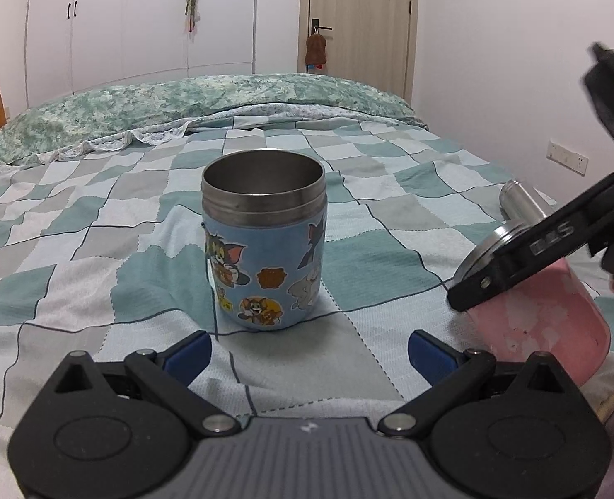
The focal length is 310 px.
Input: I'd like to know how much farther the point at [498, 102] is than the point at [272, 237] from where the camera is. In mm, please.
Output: about 1233 mm
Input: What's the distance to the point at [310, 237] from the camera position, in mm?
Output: about 178 mm
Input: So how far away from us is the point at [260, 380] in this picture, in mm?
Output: about 170 mm
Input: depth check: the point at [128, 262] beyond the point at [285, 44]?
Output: no
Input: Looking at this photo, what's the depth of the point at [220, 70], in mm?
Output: about 1687 mm
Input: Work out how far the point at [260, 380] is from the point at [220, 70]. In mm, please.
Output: about 2018 mm
